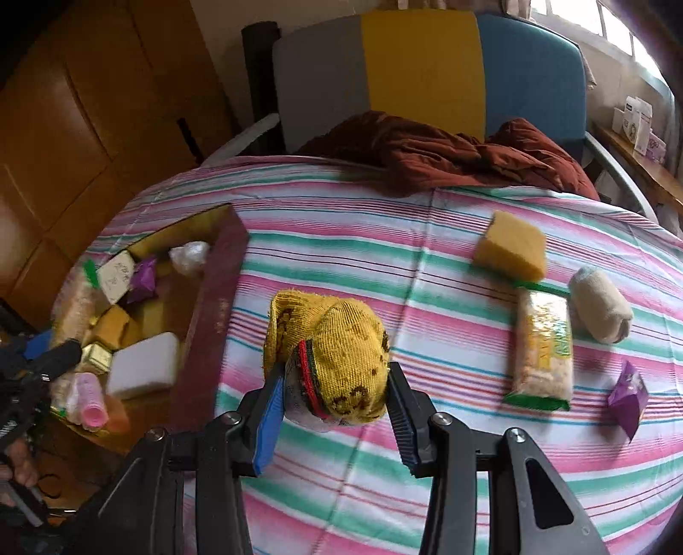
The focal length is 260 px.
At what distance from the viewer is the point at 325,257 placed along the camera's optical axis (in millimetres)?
257

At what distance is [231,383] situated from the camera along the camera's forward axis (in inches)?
7.78

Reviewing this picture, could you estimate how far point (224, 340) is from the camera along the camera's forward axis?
0.217 metres

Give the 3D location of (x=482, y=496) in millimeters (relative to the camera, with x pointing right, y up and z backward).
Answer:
(95, -128, -113)

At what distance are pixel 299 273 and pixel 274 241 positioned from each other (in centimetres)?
6.4

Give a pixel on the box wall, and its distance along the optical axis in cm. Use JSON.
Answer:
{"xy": [214, 316], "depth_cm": 20.5}

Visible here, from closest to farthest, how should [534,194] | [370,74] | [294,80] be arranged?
[534,194] → [370,74] → [294,80]

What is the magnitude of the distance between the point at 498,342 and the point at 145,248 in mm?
448

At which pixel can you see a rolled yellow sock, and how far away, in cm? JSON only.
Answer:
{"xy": [342, 346], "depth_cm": 10.2}

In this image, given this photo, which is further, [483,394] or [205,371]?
[205,371]

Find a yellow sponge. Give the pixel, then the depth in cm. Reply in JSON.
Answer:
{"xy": [510, 250], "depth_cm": 18.4}

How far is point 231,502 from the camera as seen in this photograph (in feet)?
0.142

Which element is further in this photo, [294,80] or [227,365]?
[294,80]

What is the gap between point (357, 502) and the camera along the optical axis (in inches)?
5.05

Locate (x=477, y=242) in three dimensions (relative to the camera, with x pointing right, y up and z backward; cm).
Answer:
(14.3, 5.7, -23.4)

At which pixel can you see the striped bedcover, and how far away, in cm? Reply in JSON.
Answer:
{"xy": [342, 491], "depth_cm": 13.4}

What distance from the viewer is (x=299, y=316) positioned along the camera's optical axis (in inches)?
4.81

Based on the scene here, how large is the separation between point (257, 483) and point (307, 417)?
0.093 metres

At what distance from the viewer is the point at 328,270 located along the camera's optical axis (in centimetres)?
24.5

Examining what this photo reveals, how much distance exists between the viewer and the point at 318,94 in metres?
0.718

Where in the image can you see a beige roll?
(602,305)

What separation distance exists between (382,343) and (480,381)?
0.347 ft
